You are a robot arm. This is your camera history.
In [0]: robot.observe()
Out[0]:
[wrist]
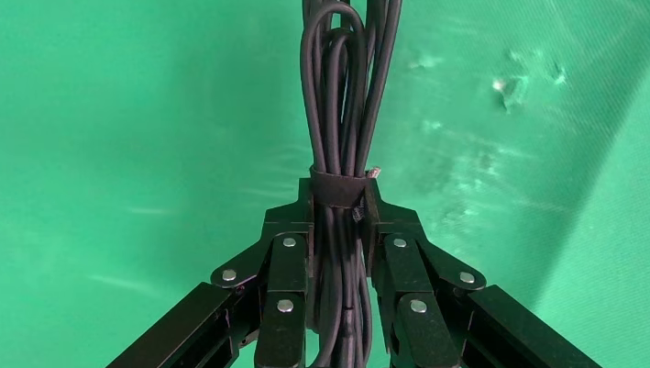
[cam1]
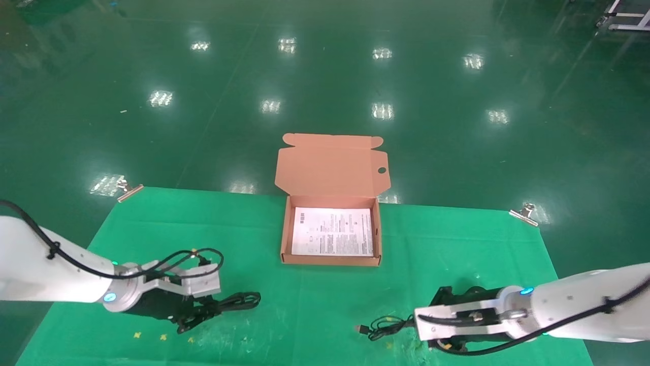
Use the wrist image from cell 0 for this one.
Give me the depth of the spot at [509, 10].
That's 18.2 cm.

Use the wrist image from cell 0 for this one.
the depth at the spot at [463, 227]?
19.6 cm from the camera.

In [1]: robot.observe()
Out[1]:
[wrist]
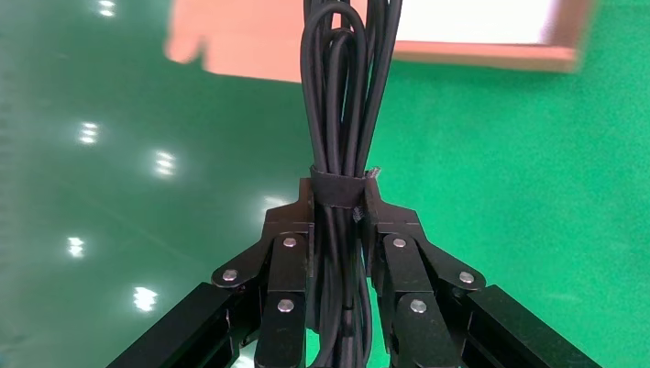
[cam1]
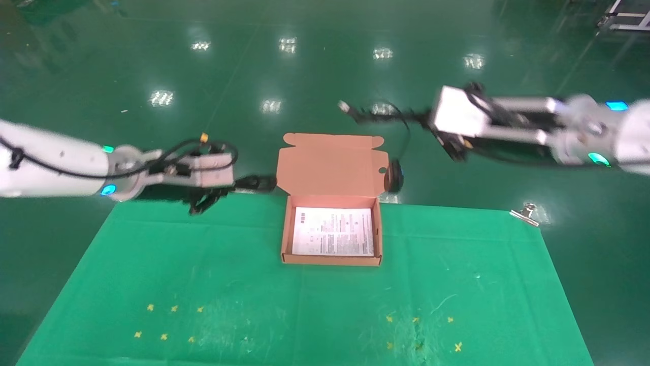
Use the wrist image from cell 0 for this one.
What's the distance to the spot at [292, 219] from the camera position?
Close to 13.6 cm.

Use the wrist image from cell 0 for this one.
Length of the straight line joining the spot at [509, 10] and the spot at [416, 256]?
That's roughly 13.3 cm.

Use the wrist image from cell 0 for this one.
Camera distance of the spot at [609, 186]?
18.9 cm from the camera.

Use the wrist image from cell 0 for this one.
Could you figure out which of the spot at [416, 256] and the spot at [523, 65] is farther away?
I think the spot at [523, 65].

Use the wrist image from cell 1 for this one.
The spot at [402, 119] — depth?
Roughly 38.4 cm.

